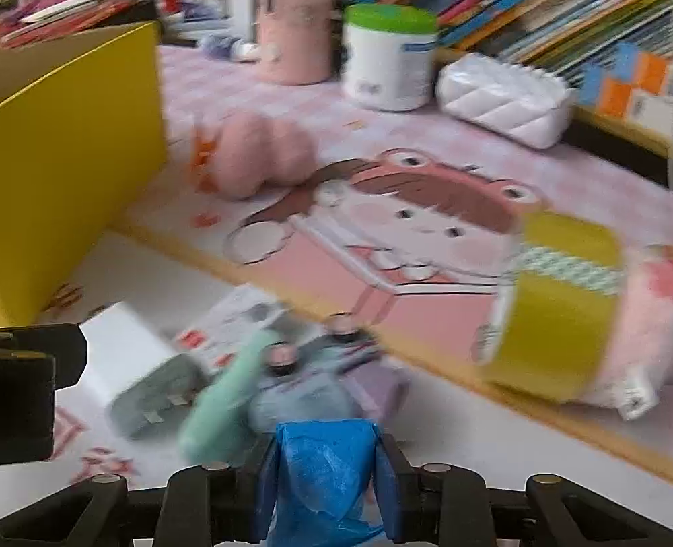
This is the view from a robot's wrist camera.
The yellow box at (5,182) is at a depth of 21 cm.
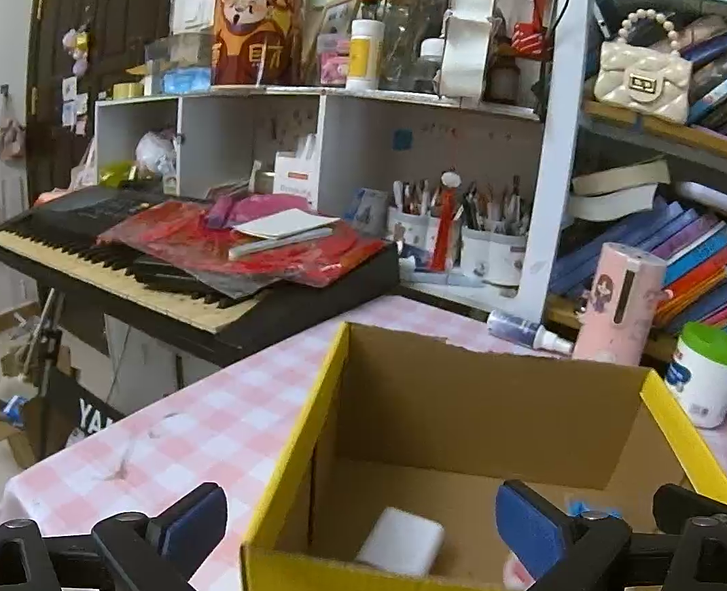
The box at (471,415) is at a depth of 37 cm.
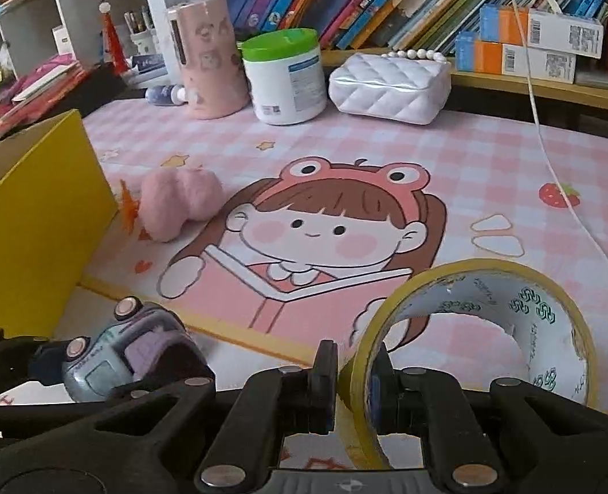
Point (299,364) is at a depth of 25 cm.
